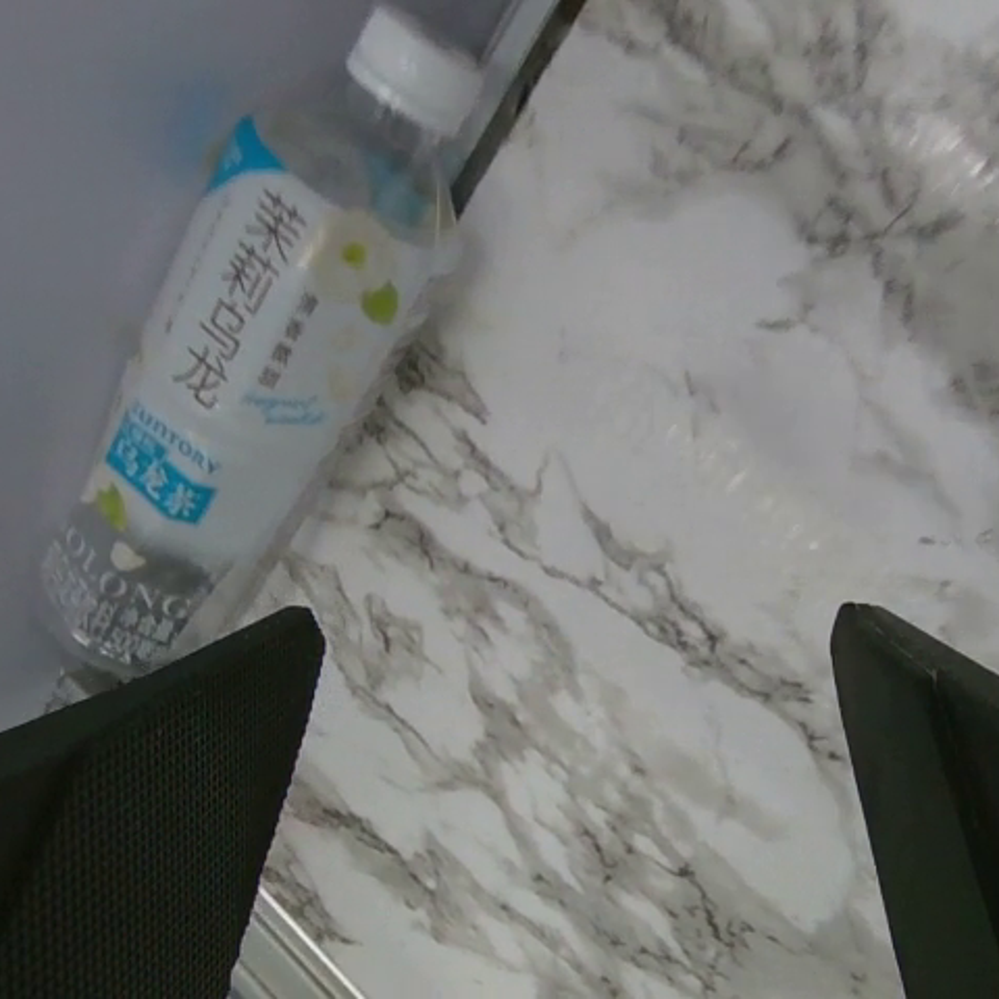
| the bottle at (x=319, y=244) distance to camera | 213 mm |
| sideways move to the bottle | left: 63 mm |
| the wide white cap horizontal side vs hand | left |
